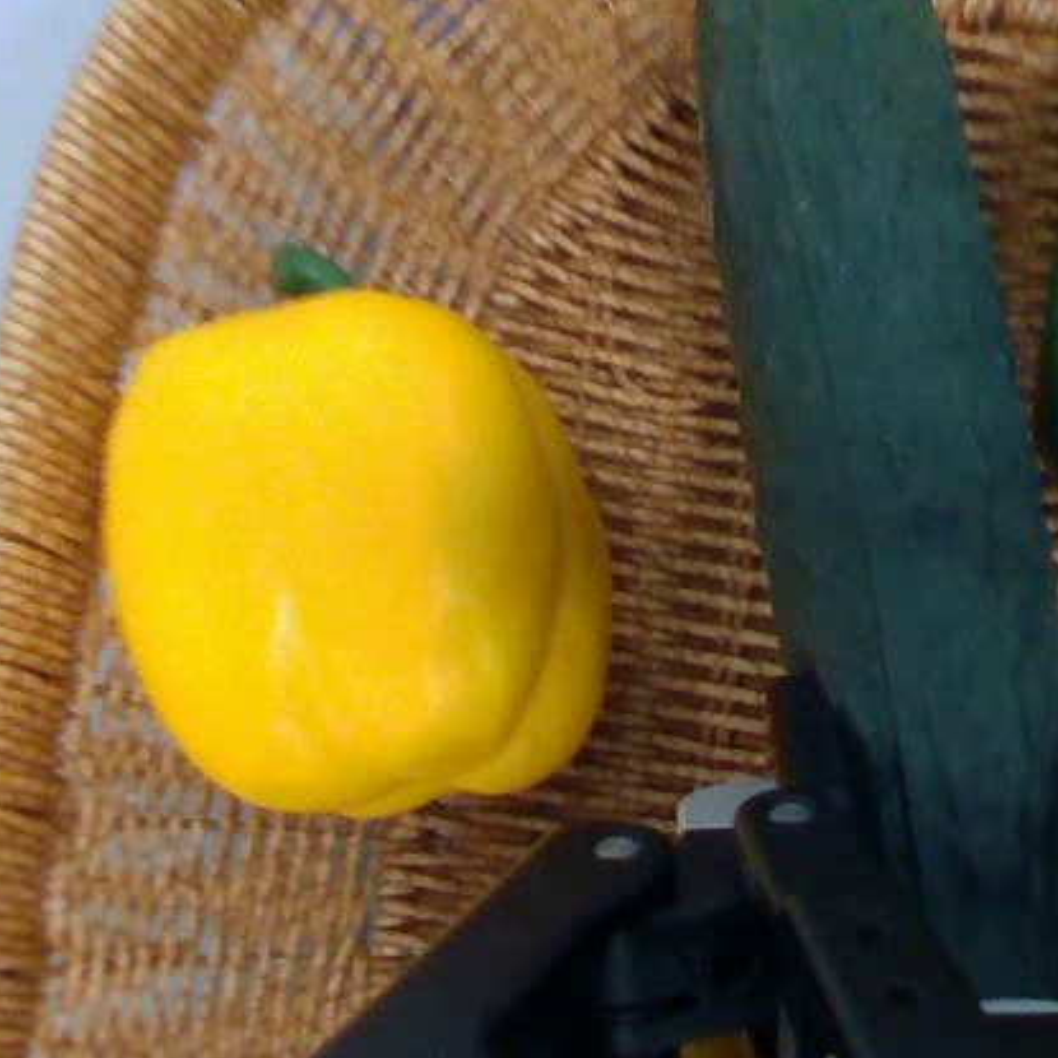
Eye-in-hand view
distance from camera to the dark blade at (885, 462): 176 mm
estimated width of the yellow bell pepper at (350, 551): 75 mm
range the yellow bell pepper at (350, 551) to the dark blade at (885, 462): 83 mm
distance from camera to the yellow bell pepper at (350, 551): 219 mm
